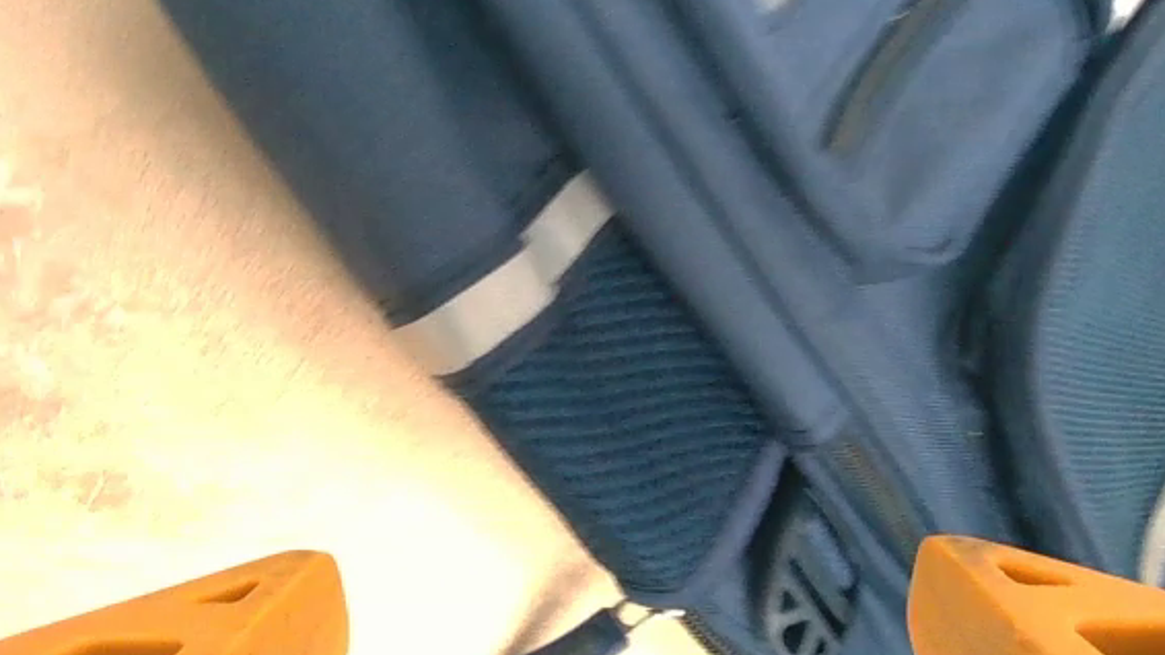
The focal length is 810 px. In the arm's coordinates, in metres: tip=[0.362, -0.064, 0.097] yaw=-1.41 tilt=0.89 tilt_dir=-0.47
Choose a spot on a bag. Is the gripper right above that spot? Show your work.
Bag: at (797, 182)
Where the gripper would land: (378, 531)
Offset right in the picture ≈ 0.055 m
Offset up in the picture ≈ 0.067 m
Picture right, in the arm's axes = (cos(yaw), sin(yaw)) = (cos(-1.41), sin(-1.41)) = (0.160, -0.987)
Picture up, in the arm's axes = (-sin(yaw), cos(yaw)) = (0.987, 0.160)
Move = offset right · picture right + offset up · picture up = 0.055 · (0.160, -0.987) + 0.067 · (0.987, 0.160) = (0.075, -0.044) m
Goal = tip + move = (0.362, -0.064) + (0.075, -0.044) = (0.437, -0.108) m
Length of the move = √(0.075² + (-0.044)²) = 0.087 m
Lined up (within 0.02 m)? 0.087 ≥ 0.02, so no
